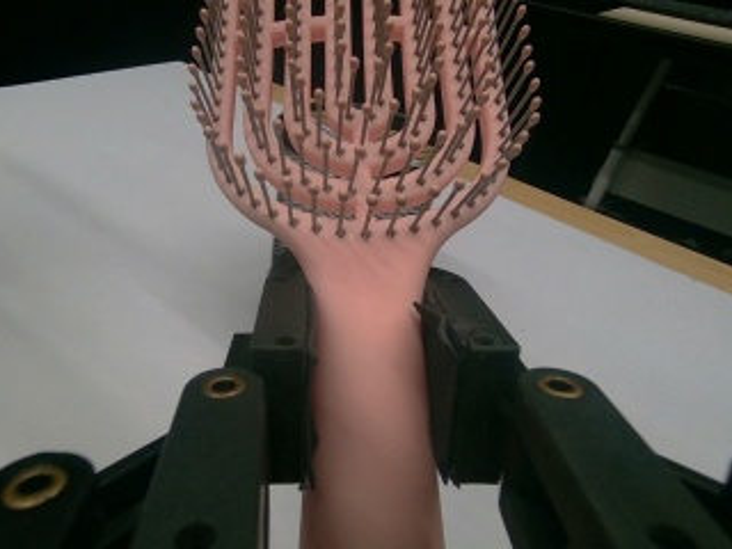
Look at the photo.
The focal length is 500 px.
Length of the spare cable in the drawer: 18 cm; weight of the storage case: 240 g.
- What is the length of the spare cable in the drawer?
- The spare cable in the drawer is 18 cm long.
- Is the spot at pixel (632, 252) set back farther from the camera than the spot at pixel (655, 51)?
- Nope
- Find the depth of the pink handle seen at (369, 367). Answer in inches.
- Roughly 3.4 inches from the viewpoint.
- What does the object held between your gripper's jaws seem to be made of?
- It seems to be made of plastic.
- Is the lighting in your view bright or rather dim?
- The lighting is rather dim, with very dark areas in the background.
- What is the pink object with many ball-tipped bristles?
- A hairbrush
